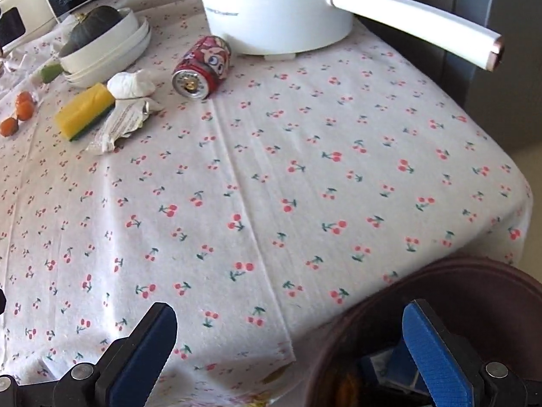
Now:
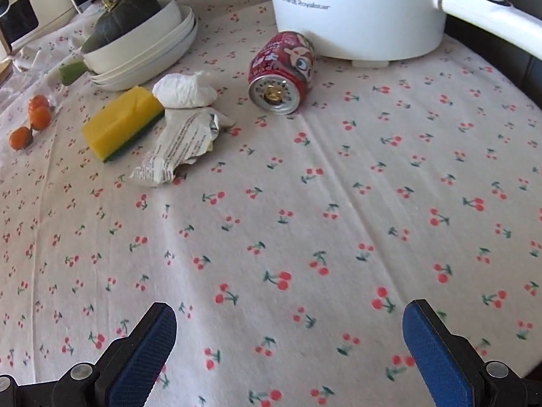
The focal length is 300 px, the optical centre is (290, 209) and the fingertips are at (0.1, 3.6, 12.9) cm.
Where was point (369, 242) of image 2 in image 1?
[235, 183]
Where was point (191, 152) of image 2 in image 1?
[127, 129]
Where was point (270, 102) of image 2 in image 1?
[189, 91]
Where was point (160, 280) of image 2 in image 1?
[96, 218]
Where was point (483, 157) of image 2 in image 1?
[354, 122]
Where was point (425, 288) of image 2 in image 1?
[271, 216]
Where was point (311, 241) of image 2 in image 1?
[195, 184]
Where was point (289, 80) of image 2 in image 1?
[200, 73]
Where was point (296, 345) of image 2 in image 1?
[171, 253]
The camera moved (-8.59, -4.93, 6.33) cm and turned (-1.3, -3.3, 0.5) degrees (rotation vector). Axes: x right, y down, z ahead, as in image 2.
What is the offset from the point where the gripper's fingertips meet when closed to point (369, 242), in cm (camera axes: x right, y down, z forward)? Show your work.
Same point in image 1: (235, 183)
Lens distortion: small
With the camera's turn undone = (235, 183) rotated by (1.3, 3.3, -0.5) degrees = (252, 177)
Disparity in x = 252 - 369 = -117 px
Pixels from centre = 252 - 290 = -38 px
Depth = (focal length * move right - pixels from centre * move ahead) / disparity = (300 * (-8.59) - (-38) * 6.33) / (-117) = (-2577 - (-240.54)) / (-117) = -2336.46 / (-117) = 20.0 cm
Right of the camera ~ 5.4 cm
Down from the camera ~ 2.3 cm
From the fingertips = (right, down, depth) - fingertips = (5.4, 2.3, 20.0) - (0.1, 3.6, 12.9) = (5.3, -1.3, 7.1) cm
Is that point where the fingertips would close? no
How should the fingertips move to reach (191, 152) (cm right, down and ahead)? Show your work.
Same point in image 1: (127, 129)
Lens distortion: too large to triangulate
Depth by eye ~ 25.4 cm
Right of the camera ~ -8.8 cm
Down from the camera ~ -5.1 cm
From the fingertips = (right, down, depth) - fingertips = (-8.8, -5.1, 25.4) - (0.1, 3.6, 12.9) = (-8.9, -8.7, 12.5) cm
Is that point where the fingertips would close? no
